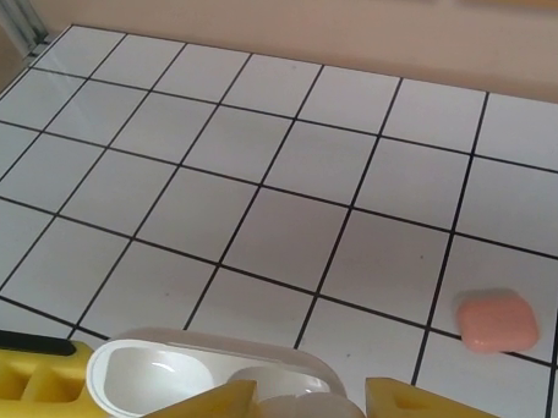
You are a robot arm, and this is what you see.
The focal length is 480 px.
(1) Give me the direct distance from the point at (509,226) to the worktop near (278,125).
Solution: about 27.2 cm
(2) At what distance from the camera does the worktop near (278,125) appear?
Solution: about 56.1 cm
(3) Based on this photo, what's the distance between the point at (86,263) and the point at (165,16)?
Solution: about 35.9 cm
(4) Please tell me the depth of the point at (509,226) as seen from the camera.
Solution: about 44.1 cm
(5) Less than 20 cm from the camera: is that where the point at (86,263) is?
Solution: no
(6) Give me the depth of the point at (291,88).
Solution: about 59.4 cm
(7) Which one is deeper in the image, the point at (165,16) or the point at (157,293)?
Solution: the point at (165,16)
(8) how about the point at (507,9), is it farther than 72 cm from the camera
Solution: no
